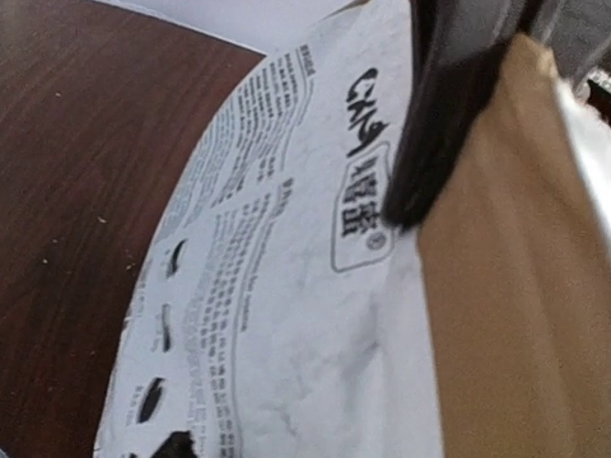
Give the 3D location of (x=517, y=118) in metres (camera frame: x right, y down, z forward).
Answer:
(0.029, -0.015, 0.052)

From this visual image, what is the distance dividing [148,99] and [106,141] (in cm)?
9.1

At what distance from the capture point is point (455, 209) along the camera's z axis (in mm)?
62

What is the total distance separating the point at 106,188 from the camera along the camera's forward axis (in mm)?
384

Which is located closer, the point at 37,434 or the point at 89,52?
the point at 37,434

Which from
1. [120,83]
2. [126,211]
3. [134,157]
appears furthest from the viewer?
[120,83]

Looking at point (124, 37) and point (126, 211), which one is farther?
point (124, 37)

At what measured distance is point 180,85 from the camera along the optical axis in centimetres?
51.6

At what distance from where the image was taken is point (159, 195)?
40.6cm

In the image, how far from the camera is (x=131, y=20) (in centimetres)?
57.3

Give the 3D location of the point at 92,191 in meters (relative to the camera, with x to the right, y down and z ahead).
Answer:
(-0.205, -0.037, 0.377)

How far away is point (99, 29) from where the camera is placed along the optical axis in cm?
53.4

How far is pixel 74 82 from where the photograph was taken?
17.87 inches

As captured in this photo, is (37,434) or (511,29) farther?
(37,434)

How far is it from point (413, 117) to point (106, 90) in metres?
0.502

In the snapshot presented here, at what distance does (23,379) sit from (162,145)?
282 mm

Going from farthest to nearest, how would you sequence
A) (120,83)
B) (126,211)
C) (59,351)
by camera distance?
(120,83) → (126,211) → (59,351)

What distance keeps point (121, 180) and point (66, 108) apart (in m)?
0.130

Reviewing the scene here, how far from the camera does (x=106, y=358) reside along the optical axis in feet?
0.970

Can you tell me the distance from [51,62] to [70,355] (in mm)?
390

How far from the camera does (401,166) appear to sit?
0.064 metres

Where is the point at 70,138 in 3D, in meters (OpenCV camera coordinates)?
(-0.249, -0.098, 0.403)

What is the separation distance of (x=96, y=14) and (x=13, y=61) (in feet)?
0.573
